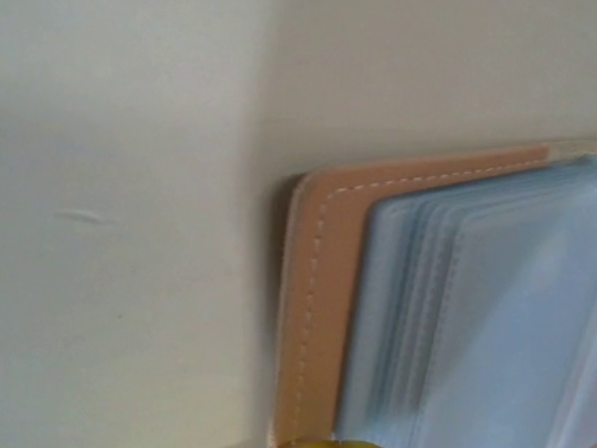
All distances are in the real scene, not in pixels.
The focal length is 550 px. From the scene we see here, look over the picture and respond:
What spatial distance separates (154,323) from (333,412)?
3.6 centimetres

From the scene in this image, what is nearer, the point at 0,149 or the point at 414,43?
the point at 0,149

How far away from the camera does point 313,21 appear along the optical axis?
0.226ft

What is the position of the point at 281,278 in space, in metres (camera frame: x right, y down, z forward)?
(-0.002, 0.008, 0.081)

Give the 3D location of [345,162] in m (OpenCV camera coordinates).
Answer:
(0.007, -0.009, 0.080)

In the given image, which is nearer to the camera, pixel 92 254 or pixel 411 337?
pixel 92 254

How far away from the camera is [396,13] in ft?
0.247

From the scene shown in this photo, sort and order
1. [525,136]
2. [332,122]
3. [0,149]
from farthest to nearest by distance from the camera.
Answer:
[525,136] → [332,122] → [0,149]

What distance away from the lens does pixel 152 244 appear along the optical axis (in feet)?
0.222

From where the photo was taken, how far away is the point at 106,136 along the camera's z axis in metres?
0.060

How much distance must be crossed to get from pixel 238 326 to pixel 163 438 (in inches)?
0.80

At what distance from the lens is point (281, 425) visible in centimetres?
8.5

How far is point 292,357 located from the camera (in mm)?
81

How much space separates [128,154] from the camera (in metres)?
0.062

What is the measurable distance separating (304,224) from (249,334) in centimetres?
2.0

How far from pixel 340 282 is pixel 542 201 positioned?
4.1 cm

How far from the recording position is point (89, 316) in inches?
2.62

